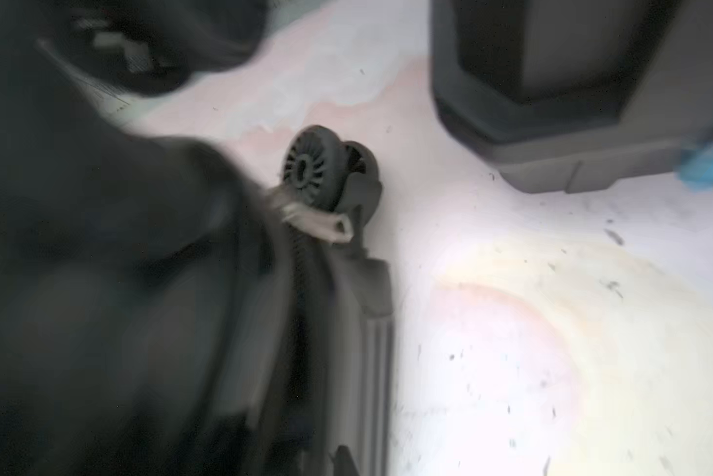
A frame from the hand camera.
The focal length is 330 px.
<question>How far off are the gripper fingertips from the wheel located at column 311, row 167?
(1) 13.9 cm (2) 7.9 cm</question>
<answer>1</answer>
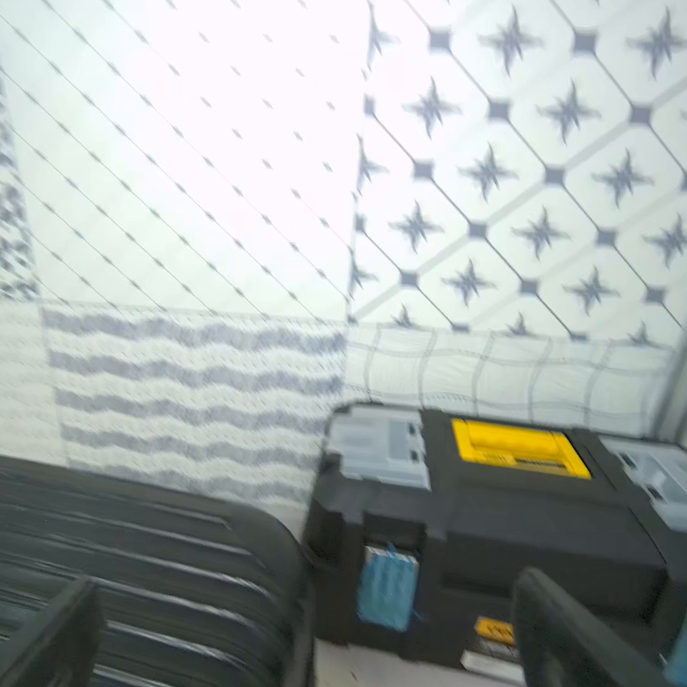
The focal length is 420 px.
<question>How far off are the gripper fingertips from the black toolbox located at column 551, row 512?
(1) 16.7 cm (2) 65.1 cm (3) 33.0 cm</question>
<answer>3</answer>
